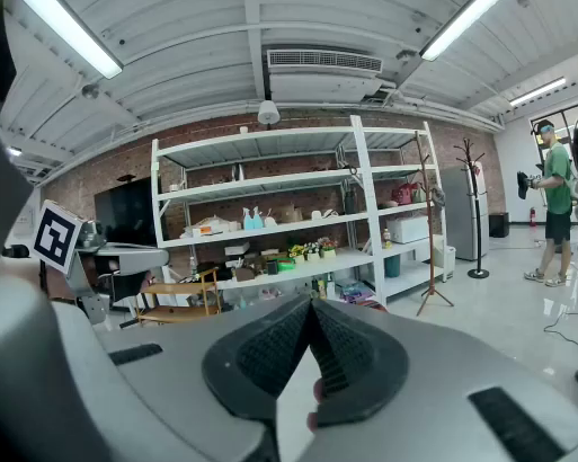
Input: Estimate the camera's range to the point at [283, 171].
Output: ~201 cm
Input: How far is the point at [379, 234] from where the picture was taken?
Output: ~146 cm
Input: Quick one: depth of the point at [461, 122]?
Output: ~194 cm
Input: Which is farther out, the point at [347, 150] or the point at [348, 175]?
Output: the point at [347, 150]
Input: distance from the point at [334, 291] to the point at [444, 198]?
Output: ~138 cm
